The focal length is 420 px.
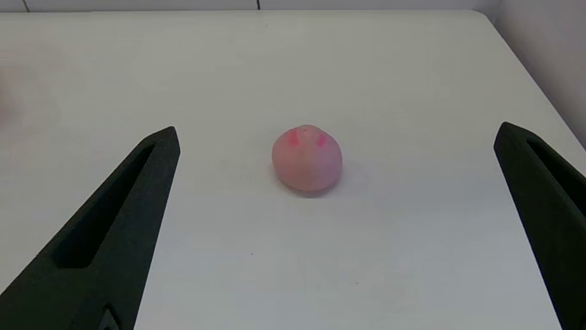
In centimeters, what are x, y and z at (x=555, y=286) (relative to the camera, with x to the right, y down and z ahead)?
(5.8, 2.7, 9.1)

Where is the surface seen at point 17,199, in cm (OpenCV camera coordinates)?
(-24.6, 3.1, 37.2)

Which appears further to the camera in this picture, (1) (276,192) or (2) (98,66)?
(2) (98,66)

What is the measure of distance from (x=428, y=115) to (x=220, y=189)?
237 millimetres

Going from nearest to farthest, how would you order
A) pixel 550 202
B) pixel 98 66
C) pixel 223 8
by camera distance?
1. pixel 550 202
2. pixel 98 66
3. pixel 223 8

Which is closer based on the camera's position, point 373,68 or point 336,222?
point 336,222

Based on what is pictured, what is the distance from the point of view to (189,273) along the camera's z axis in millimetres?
310

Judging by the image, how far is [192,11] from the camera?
685 millimetres

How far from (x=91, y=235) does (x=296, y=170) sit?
10.17 inches

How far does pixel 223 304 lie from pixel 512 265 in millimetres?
212

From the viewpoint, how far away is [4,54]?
0.589 m

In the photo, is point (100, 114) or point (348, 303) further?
point (100, 114)

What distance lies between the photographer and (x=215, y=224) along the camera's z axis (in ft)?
1.128

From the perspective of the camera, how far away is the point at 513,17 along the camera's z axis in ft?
2.007

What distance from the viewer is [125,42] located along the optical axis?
609 millimetres

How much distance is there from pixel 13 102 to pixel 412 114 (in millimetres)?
467

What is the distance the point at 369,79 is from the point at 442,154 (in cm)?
15.4

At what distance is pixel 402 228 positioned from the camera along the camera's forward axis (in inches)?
13.14

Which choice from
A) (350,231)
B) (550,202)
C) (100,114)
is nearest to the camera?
(550,202)

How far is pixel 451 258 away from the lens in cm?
31.1

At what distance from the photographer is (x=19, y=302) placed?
0.069 metres

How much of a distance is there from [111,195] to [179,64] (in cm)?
49.1

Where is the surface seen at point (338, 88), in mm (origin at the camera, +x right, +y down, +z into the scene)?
(55, -92, 495)
